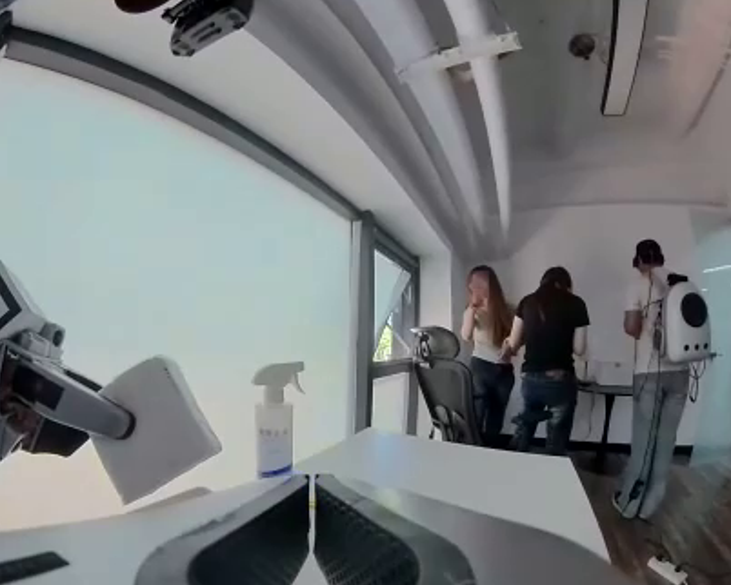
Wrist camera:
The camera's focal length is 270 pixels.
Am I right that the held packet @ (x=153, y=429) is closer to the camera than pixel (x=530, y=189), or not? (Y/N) Y
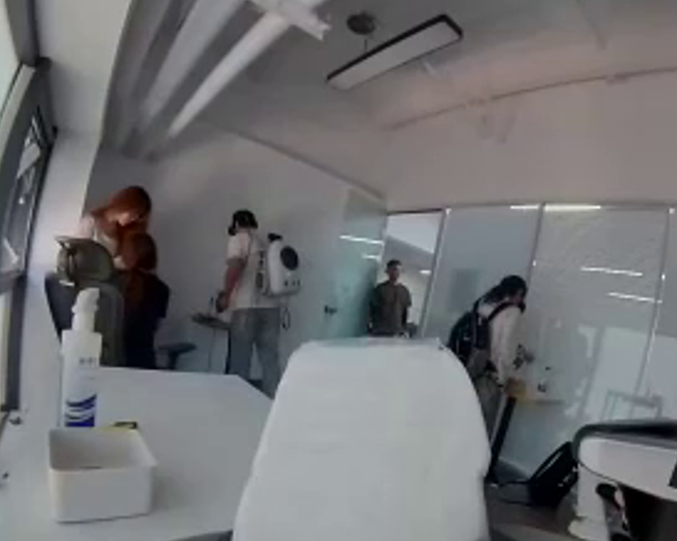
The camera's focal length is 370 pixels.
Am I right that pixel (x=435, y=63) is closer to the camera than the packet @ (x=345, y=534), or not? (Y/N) N
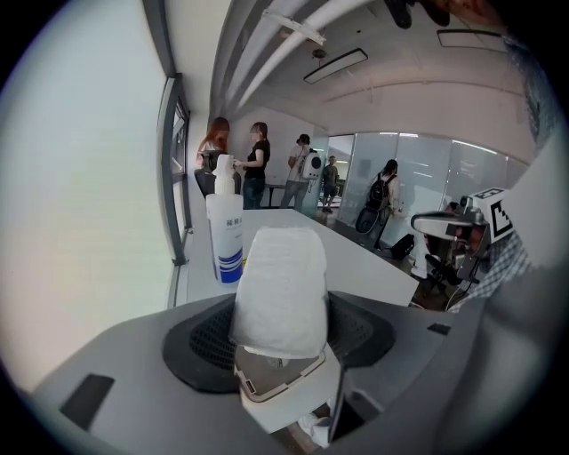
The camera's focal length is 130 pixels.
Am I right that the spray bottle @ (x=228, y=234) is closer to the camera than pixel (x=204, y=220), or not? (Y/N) Y
